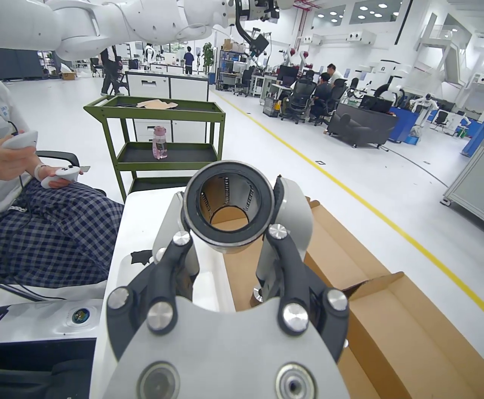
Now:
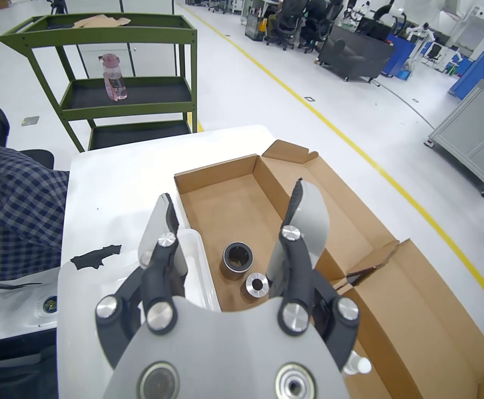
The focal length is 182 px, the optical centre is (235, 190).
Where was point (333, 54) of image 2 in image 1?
[340, 126]
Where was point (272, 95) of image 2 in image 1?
[286, 158]
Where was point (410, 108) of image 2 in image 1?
[422, 169]
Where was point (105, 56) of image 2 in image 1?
[156, 127]
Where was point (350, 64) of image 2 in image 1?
[357, 134]
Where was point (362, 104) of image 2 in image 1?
[371, 166]
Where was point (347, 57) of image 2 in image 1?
[353, 128]
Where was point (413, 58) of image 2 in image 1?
[420, 125]
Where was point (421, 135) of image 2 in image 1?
[436, 194]
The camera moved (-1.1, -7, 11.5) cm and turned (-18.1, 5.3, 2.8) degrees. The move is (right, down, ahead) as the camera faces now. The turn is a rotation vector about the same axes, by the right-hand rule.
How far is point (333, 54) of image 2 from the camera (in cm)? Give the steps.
In image 1: (340, 126)
Lens distortion: too large to triangulate
Depth by eye: about 267.3 cm
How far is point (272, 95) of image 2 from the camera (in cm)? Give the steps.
In image 1: (286, 158)
Lens distortion: small
Without the rotation = (286, 158) rotated by (18.1, -5.3, -2.8) degrees = (270, 92)
Shift in y = 92 - 95 = -3 px, too small to triangulate
Depth by eye: about 204.4 cm
